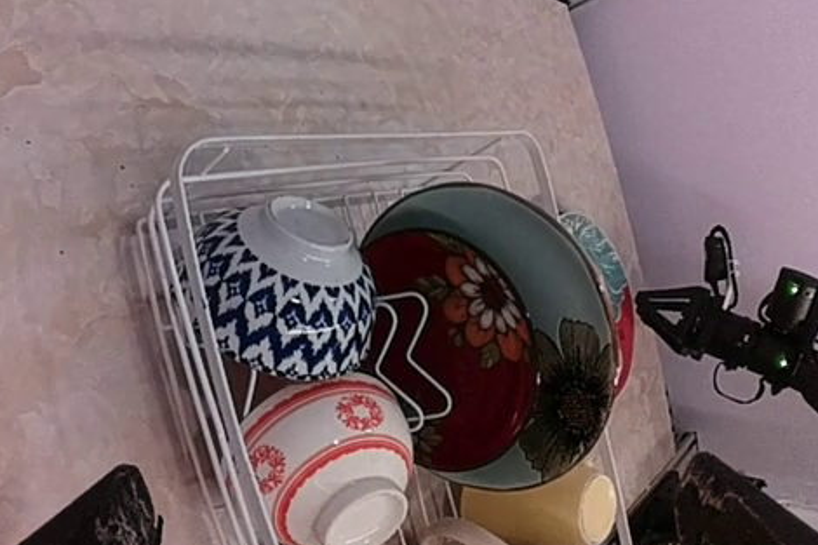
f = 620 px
Which is it in the photo: is the rack @ (355, 173) up or down from the red floral plate @ (470, 343)?

Up.

Please indicate whether the gripper jaws are to the right or left of the rack @ (355, 173) in the image.

Right.

Does the gripper move away from the red floral plate @ (470, 343) when it travels right?

Nope.

